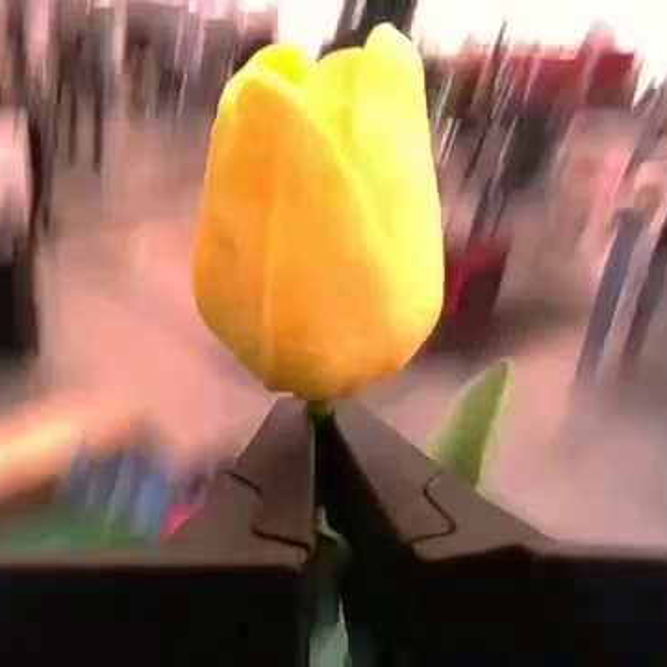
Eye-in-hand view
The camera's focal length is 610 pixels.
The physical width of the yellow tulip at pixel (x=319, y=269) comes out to 0.038 m.
